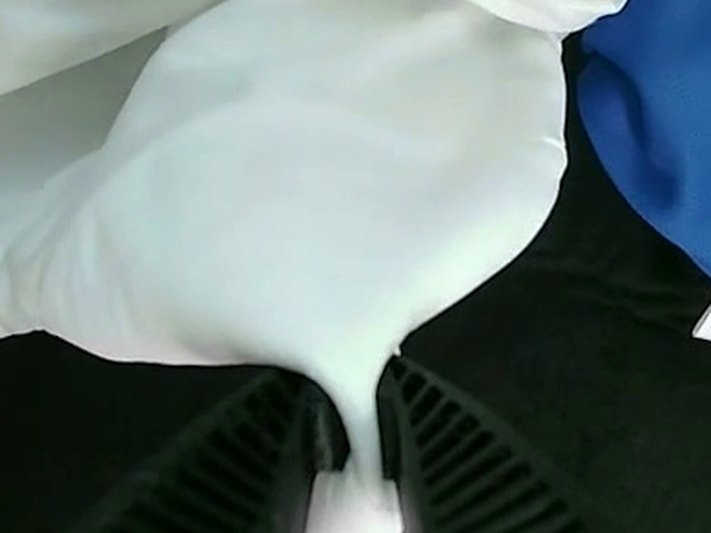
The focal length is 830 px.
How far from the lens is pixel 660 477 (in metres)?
0.285

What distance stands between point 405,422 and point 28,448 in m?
0.190

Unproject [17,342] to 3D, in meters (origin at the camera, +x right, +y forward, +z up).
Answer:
(-0.105, 0.262, -0.023)

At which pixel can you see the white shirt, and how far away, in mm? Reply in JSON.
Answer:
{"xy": [267, 139], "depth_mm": 155}

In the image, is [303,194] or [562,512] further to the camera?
[303,194]

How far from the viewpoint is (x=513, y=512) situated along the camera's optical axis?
0.315ft

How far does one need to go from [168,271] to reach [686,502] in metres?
0.217

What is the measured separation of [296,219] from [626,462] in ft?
0.603

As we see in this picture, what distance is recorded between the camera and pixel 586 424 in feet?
0.917

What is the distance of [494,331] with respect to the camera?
0.892 ft

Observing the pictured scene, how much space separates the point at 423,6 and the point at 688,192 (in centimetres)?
9.6

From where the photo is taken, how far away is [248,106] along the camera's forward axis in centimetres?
15.6

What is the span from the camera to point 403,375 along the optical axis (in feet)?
0.421

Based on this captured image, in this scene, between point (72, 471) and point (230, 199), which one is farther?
point (72, 471)

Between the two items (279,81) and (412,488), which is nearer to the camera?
(412,488)

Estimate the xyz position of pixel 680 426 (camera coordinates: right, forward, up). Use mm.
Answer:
(111, 282, -54)

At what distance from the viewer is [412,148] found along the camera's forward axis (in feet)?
0.526

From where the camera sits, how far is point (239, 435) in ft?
0.363
